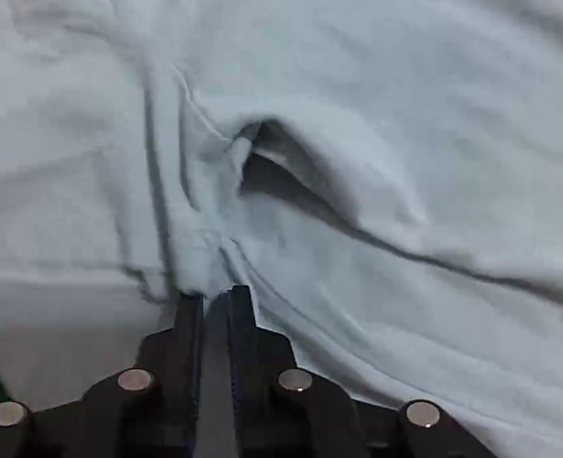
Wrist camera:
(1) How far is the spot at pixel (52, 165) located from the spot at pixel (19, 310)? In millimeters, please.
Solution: 64 millimeters
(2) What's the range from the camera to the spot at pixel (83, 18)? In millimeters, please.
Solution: 172 millimeters
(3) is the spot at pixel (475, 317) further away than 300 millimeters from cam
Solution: no
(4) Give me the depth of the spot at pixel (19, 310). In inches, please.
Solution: 5.7 inches
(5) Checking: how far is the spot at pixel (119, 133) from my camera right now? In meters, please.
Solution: 0.151 meters
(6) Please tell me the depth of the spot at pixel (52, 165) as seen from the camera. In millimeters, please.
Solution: 153 millimeters
